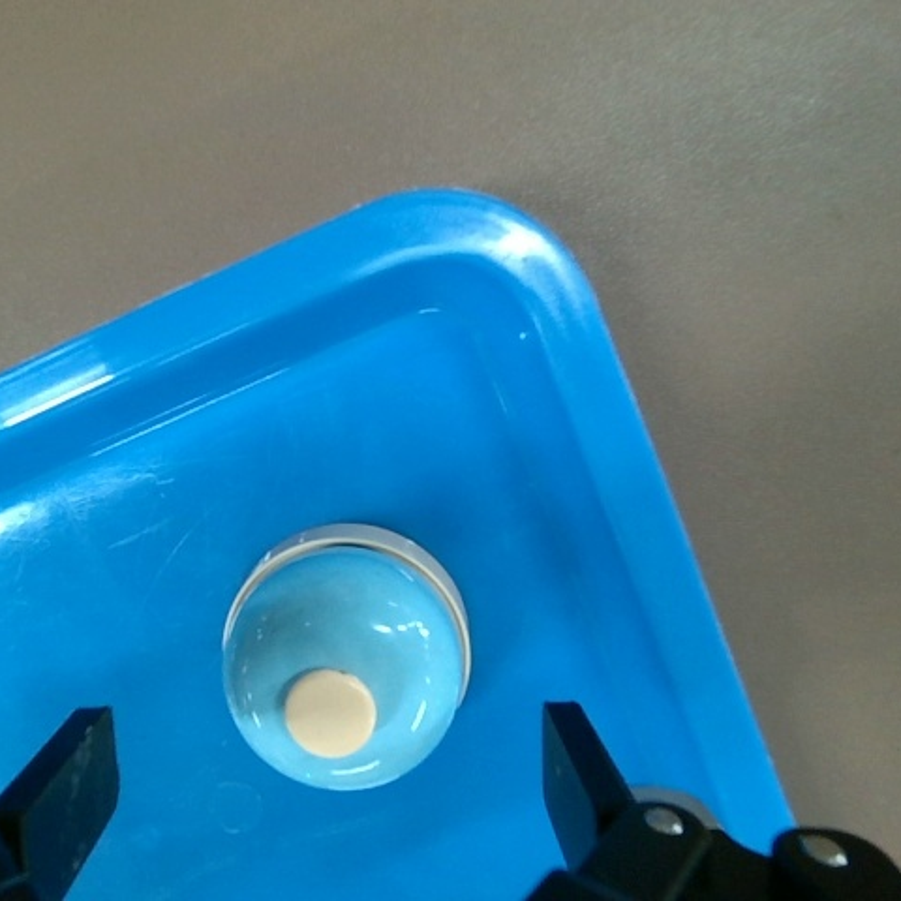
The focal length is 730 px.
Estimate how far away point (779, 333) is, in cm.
18.2
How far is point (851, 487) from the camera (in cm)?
18.6
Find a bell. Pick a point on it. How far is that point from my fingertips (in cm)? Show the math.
Where the fingertips would meet: at (328, 717), depth ≈ 16.4 cm
Bell: at (348, 682), depth ≈ 15.7 cm
Forward = object depth - fingertip depth = 15.7 - 16.4 = -0.7 cm
Right of the fingertips ≈ 0.5 cm
Down from the fingertips ≈ -1.0 cm
Distance = √(forward² + right² + down²) = √((-0.7)² + 0.5² + (-1.0)²) = 1.3 cm
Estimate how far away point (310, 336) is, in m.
0.179
